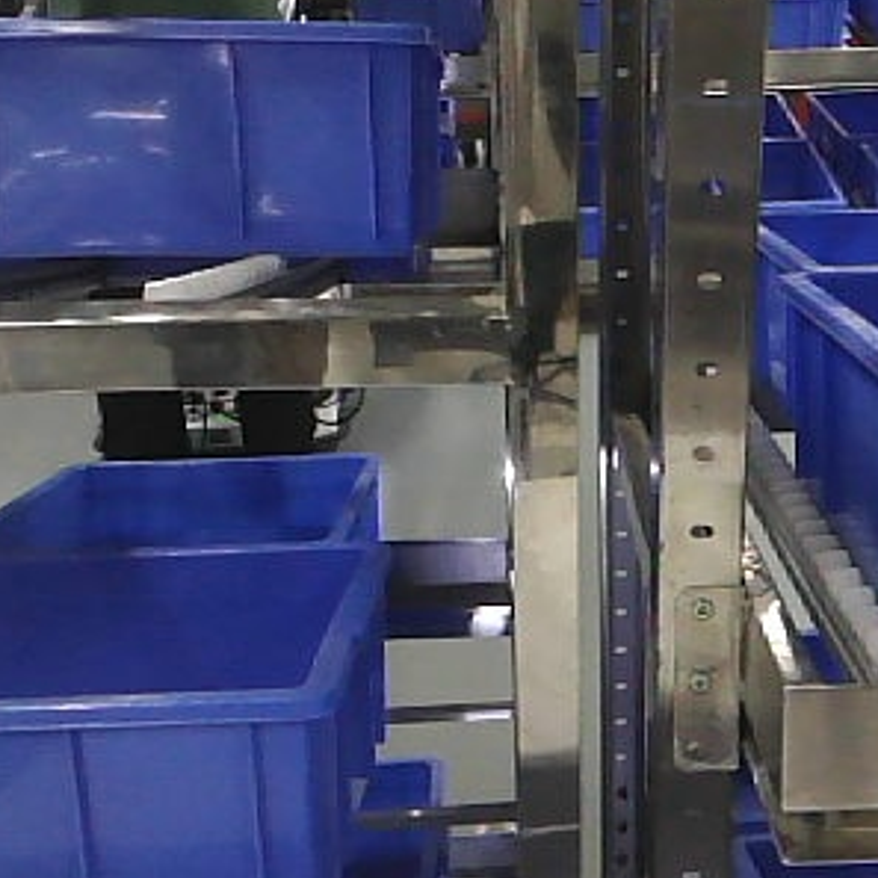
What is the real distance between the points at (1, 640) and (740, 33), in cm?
78.7
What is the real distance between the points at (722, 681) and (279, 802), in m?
0.27
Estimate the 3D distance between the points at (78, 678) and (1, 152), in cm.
41.2
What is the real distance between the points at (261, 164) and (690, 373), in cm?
48.8
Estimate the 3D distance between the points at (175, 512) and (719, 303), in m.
0.96
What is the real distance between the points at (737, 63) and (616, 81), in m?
0.70
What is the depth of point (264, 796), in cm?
84.6
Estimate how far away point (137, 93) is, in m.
1.09
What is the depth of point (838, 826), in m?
0.79
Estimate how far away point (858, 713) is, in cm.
73.4
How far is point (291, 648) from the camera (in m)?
1.16
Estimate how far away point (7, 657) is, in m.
1.17
